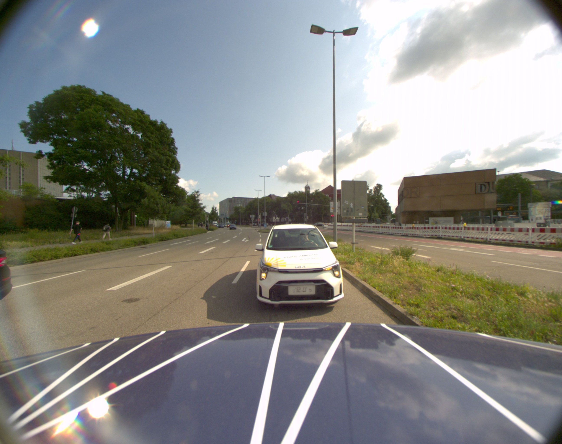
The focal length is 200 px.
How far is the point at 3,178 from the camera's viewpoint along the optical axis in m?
7.59

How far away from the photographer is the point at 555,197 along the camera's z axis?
70357 mm

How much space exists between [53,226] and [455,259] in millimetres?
41373

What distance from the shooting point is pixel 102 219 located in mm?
34555

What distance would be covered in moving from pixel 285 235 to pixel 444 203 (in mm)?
29182

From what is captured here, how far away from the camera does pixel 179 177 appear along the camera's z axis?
97.3 feet

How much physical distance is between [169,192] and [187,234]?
9783mm

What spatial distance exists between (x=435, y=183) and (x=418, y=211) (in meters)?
4.43

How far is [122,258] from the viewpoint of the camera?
34.7 feet

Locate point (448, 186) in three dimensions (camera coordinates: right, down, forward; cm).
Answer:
(2099, -473, 2492)

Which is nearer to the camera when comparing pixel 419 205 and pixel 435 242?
pixel 435 242

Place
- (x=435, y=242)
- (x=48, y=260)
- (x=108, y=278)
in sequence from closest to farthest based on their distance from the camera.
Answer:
(x=108, y=278) → (x=48, y=260) → (x=435, y=242)

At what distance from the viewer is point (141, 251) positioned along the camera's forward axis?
13.4 m

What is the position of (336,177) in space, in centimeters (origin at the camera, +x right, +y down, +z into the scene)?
(299, -260, 1087)

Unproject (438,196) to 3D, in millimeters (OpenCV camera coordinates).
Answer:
(20084, -3586, 25419)

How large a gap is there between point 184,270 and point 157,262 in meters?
2.92

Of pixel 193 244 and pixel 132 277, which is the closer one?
pixel 132 277

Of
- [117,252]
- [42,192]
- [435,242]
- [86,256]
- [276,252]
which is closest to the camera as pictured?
[276,252]

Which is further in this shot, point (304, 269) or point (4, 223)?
point (4, 223)

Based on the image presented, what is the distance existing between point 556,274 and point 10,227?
131 ft

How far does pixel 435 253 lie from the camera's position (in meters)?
10.1

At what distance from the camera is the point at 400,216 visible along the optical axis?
34.5 metres

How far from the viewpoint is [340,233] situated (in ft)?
87.7
